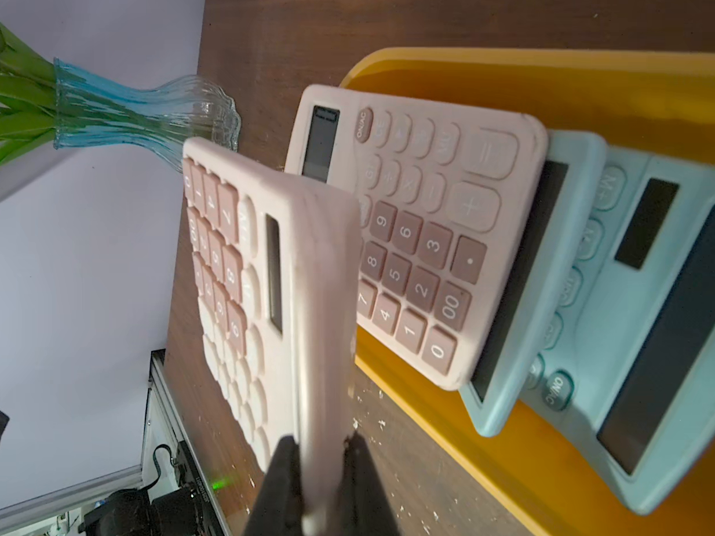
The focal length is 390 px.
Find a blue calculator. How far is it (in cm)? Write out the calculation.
Position in the image: (539, 277)
Endpoints: (482, 434), (587, 132)
Apparent size = sqrt((587 - 482)^2 + (434 - 132)^2) = 320 px
Actual size ≈ 11.3 cm
Depth = focal length * actual size / apparent size = 390 * 11.3 / 320 = 13.8 cm
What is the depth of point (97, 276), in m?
0.697
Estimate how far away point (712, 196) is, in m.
0.131
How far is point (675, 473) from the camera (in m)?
0.130
